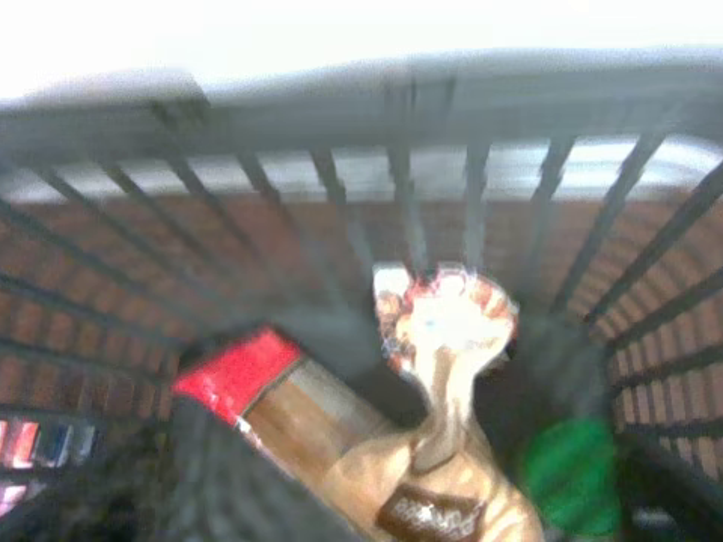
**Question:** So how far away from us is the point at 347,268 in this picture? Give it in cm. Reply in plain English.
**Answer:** The point at 347,268 appears at a camera distance of 32.0 cm.

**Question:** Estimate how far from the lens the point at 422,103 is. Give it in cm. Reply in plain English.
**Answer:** The range from the camera to the point at 422,103 is 19.5 cm.

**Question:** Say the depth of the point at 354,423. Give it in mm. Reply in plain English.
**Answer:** The point at 354,423 sits 341 mm from the camera.

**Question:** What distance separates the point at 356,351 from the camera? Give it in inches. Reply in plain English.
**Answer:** Seen from the camera, the point at 356,351 lies at a depth of 15.3 in.

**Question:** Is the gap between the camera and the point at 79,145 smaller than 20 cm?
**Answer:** No.

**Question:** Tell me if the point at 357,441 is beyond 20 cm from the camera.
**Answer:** Yes.

